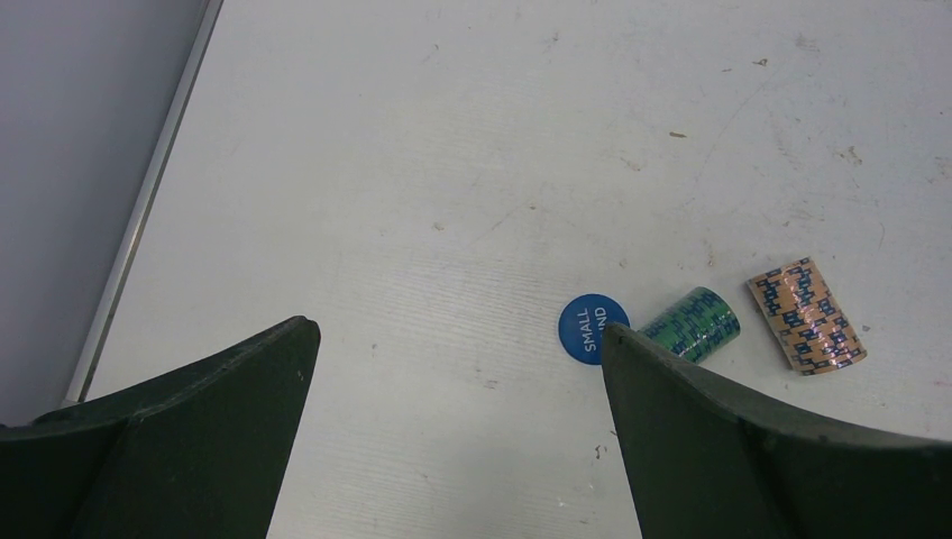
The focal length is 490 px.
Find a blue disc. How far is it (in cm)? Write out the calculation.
Location: (587, 326)
Endpoints: (569, 353), (610, 297)
Size in pixels = sqrt((610 - 569)^2 + (353 - 297)^2) = 69 px
Actual size: about 4.9 cm
Distance from the camera = focal length * actual size / size in pixels = 490 * 4.9 / 69 = 34.8 cm
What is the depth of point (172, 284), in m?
0.364
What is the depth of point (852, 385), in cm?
31.8
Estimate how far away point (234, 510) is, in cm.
10.0
